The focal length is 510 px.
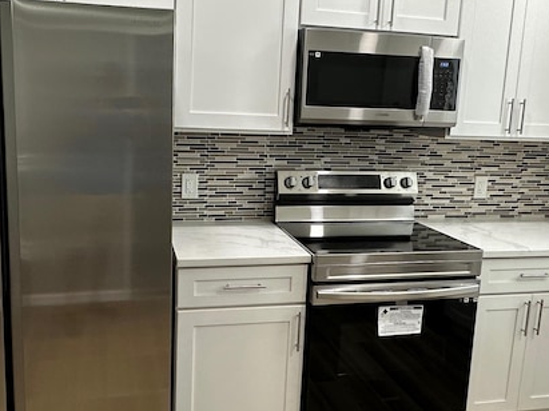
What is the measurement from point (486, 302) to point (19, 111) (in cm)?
203

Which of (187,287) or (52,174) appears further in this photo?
(187,287)

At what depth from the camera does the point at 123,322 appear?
1701mm

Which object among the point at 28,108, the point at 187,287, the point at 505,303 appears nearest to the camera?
the point at 28,108

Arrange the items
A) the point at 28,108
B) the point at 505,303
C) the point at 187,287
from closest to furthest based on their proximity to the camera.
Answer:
1. the point at 28,108
2. the point at 187,287
3. the point at 505,303

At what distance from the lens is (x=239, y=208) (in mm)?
2557

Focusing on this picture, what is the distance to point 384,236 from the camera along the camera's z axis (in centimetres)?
242

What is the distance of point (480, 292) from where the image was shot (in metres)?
2.33

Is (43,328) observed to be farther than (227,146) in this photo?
No

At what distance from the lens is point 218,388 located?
2.11 metres

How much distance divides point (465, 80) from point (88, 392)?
2.06 m

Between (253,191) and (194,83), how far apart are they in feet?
2.19

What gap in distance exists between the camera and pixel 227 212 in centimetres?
254

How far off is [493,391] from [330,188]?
1187 mm

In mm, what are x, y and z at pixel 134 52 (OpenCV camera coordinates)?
(-437, -477, 1555)

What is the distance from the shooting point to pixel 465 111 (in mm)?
2462

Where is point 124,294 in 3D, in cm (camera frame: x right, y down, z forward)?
(-49, 29, 168)

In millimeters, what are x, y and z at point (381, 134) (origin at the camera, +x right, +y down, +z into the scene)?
(550, -373, 2676)

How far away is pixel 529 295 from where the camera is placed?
2.40 meters

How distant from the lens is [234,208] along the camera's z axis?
8.37 feet

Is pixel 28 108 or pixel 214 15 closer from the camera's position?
pixel 28 108

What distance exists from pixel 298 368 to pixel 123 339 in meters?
0.78

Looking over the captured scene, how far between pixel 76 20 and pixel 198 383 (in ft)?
4.68
